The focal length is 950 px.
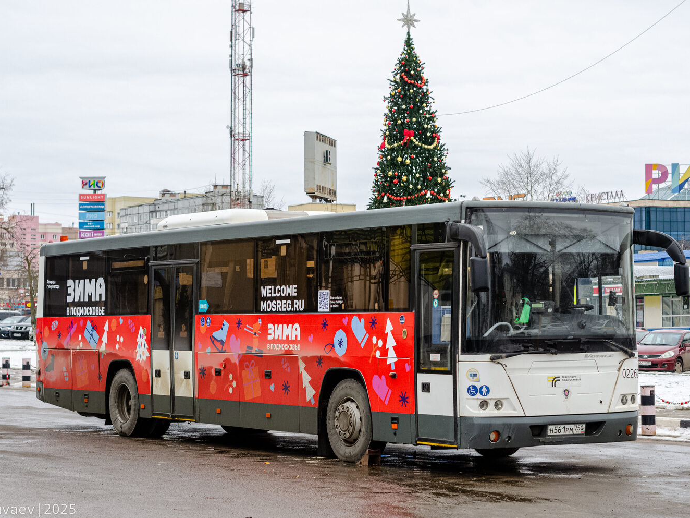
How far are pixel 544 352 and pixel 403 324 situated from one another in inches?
65.2

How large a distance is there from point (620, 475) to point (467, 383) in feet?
7.17

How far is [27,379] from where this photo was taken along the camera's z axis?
2771 cm

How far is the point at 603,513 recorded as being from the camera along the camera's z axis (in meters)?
8.31

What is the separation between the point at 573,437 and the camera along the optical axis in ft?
34.4

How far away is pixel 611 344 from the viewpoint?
10.8 metres

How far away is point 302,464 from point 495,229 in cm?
390

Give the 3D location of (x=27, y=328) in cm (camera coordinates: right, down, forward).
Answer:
(-1839, 405, 5554)

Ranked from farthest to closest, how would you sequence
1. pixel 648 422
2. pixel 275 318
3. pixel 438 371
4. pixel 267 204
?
pixel 267 204 > pixel 648 422 > pixel 275 318 > pixel 438 371

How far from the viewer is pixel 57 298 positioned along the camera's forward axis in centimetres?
1754

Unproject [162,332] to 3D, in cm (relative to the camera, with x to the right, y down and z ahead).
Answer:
(-284, 115, 1492)

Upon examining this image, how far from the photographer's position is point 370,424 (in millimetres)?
11404

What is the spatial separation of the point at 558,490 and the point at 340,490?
221 centimetres

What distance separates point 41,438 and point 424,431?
22.2ft

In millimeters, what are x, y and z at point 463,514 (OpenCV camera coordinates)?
(1021, 2199, 8209)

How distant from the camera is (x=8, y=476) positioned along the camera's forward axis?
10257 millimetres

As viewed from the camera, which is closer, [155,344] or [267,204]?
[155,344]

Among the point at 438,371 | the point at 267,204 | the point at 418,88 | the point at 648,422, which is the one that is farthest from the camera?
the point at 267,204

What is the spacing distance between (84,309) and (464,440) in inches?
347

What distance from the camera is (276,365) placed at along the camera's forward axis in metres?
12.9

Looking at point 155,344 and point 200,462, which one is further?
point 155,344

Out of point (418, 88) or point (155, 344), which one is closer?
point (155, 344)

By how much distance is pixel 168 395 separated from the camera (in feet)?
48.4
